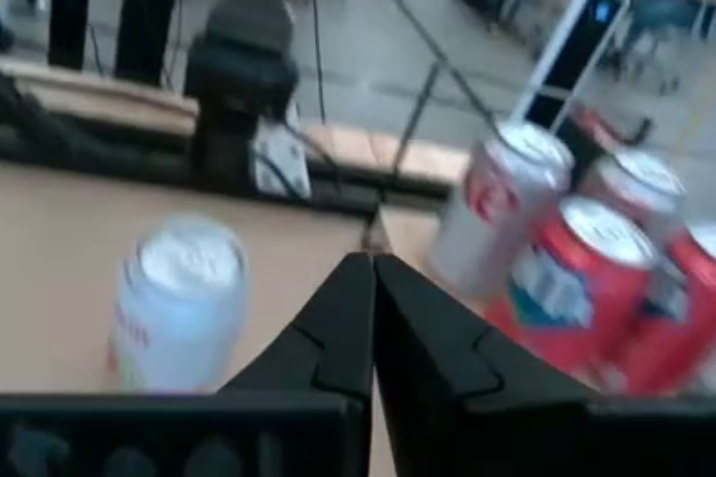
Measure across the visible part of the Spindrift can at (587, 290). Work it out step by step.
True span ≈ 6.9 cm
Edge pixels: (526, 253), (633, 318)
Apparent span = √((633 - 526)² + (318 - 253)²) = 125 px
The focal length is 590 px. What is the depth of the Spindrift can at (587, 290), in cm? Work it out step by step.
Distance = focal length · true span / apparent span = 590 · 6.9 / 125 = 32.6 cm
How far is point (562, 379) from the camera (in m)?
0.06
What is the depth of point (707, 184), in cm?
351.9
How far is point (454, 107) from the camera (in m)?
3.17
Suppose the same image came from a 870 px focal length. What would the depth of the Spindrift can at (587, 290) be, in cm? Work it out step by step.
Distance = focal length · true span / apparent span = 870 · 6.9 / 125 = 48.0 cm
